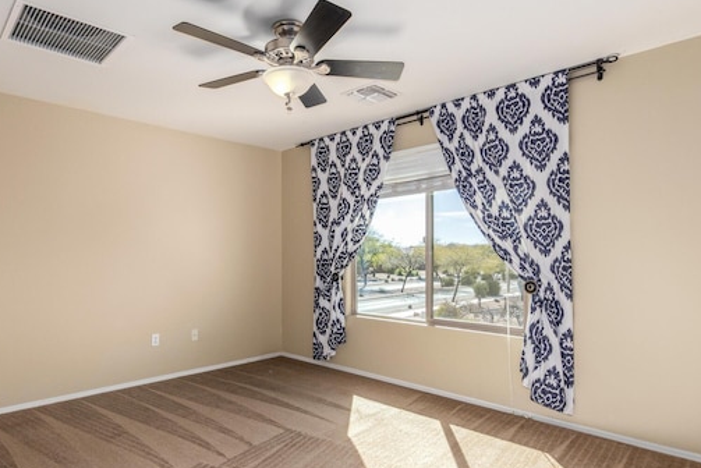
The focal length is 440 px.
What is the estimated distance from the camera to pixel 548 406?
332 centimetres

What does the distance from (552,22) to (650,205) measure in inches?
52.4

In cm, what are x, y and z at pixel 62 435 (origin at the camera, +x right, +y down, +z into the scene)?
(-200, 140, 287)

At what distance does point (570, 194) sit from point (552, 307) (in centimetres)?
81

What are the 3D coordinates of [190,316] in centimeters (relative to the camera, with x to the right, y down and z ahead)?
(-168, 87, 448)

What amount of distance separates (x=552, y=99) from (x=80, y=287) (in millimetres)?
4082

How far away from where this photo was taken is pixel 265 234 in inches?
207

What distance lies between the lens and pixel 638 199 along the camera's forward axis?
3.06 m

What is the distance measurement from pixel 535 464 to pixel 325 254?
8.96ft

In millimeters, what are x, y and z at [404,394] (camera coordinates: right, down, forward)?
(470, 1423, 3921)

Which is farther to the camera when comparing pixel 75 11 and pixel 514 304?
pixel 514 304

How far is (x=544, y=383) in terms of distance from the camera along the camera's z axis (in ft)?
10.9

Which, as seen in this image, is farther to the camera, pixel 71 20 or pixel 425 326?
pixel 425 326

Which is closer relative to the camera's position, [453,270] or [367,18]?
[367,18]

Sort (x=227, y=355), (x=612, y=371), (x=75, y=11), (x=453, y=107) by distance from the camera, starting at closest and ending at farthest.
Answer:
(x=75, y=11)
(x=612, y=371)
(x=453, y=107)
(x=227, y=355)

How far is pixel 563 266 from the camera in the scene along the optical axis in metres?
3.28

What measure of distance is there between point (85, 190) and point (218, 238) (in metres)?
1.42

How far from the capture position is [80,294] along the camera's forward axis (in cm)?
371

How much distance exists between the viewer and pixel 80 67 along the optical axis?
2909 mm

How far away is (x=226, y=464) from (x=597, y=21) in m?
3.32

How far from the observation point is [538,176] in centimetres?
339

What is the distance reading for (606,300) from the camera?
3.14 metres

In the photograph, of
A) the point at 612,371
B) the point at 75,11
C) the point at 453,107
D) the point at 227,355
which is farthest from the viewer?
the point at 227,355
